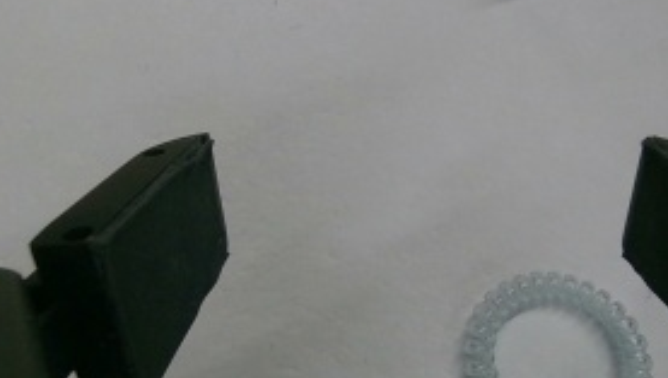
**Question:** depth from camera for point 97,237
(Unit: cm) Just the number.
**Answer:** 7.0

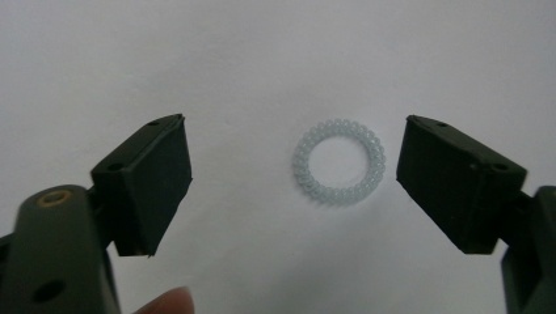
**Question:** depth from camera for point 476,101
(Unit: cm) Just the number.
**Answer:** 18.3

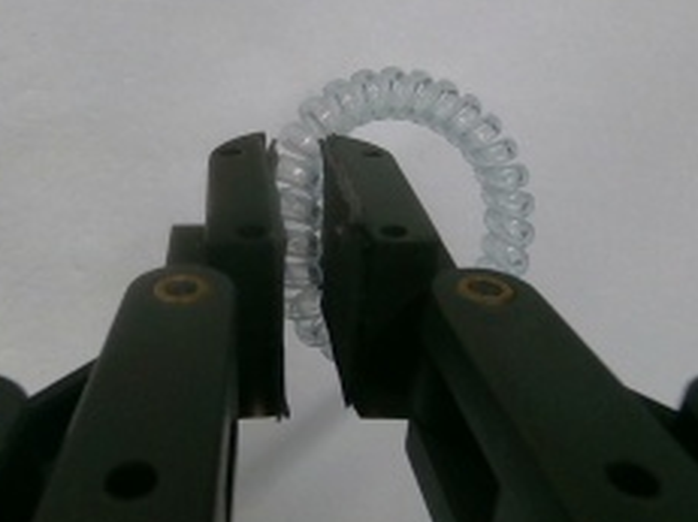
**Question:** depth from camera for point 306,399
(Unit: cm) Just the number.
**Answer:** 19.8

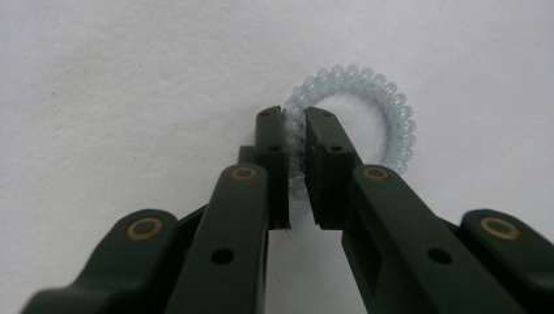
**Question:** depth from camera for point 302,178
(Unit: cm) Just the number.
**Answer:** 10.2

